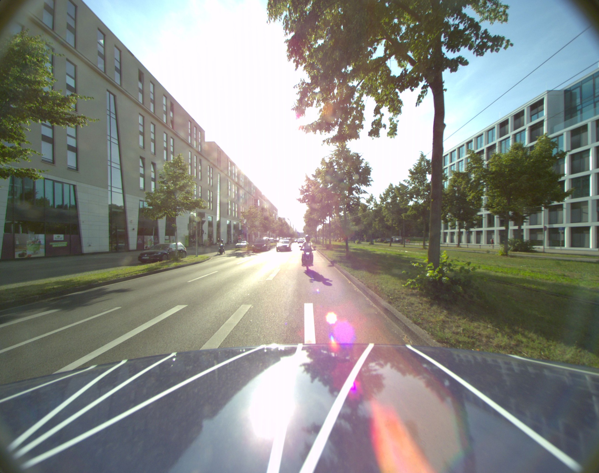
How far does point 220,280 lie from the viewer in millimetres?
8814

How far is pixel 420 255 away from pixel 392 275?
1164 cm

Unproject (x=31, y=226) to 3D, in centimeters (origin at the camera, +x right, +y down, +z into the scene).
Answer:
(-2174, -99, 1700)

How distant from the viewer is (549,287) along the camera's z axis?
646cm

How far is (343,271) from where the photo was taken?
30.6 ft

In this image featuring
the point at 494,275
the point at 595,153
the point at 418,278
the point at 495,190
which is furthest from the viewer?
the point at 595,153

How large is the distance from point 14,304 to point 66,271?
370 inches

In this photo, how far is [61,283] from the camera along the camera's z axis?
27.8 feet

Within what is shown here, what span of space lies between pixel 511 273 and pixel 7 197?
31576mm

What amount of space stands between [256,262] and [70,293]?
9.56 m

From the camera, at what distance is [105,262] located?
56.6 ft

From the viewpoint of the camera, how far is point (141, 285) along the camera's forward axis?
8429mm

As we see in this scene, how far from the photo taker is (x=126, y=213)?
25.9 metres

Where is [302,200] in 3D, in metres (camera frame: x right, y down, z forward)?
(0.20, -4.52, 24.52)

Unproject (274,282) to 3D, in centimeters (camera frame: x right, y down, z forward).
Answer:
(-103, 170, 823)

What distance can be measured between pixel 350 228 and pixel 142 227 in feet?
166

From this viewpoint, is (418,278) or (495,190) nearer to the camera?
(418,278)

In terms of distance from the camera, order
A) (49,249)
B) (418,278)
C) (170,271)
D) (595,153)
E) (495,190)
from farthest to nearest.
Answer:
(595,153) > (49,249) > (495,190) > (170,271) > (418,278)

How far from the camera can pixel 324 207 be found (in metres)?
26.9

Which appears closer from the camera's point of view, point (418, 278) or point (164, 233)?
point (418, 278)

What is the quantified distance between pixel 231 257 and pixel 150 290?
1322 cm

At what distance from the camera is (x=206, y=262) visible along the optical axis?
16.3 m

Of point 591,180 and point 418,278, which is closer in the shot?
point 418,278
